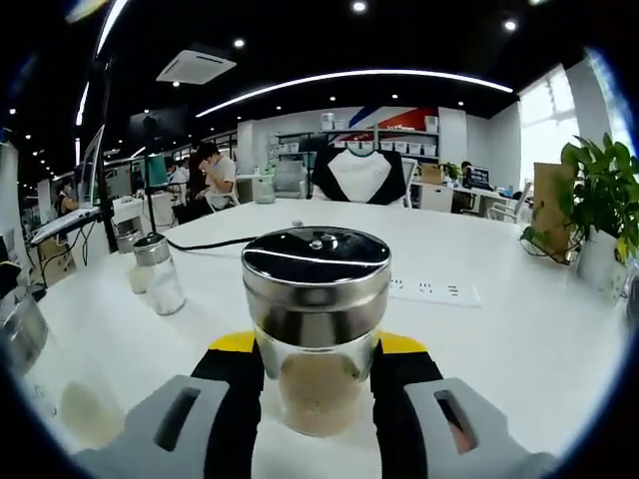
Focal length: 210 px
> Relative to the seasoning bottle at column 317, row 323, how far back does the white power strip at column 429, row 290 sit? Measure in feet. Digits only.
0.6
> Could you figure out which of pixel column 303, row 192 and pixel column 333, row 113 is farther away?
pixel column 333, row 113
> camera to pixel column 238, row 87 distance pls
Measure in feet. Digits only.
10.6
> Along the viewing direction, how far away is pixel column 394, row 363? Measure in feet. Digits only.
0.2
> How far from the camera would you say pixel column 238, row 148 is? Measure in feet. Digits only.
16.9
